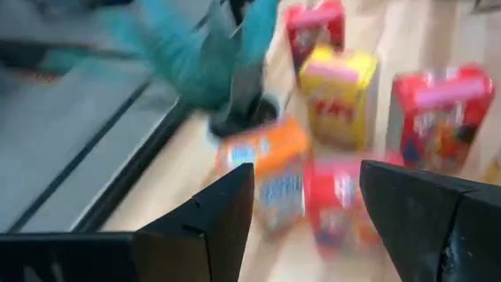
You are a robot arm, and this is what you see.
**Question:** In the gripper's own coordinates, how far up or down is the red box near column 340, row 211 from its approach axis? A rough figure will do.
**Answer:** Down by 8 cm

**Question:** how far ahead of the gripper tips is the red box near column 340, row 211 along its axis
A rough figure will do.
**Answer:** 8 cm

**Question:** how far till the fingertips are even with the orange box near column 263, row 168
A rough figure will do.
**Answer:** 12 cm

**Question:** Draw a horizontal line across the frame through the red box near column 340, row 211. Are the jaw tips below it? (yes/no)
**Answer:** No

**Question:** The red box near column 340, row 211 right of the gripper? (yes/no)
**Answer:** Yes

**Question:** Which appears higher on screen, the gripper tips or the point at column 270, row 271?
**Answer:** The gripper tips

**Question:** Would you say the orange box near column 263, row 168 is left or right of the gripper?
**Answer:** Left

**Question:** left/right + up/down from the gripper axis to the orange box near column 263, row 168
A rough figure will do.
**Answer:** Left by 2 cm, down by 6 cm

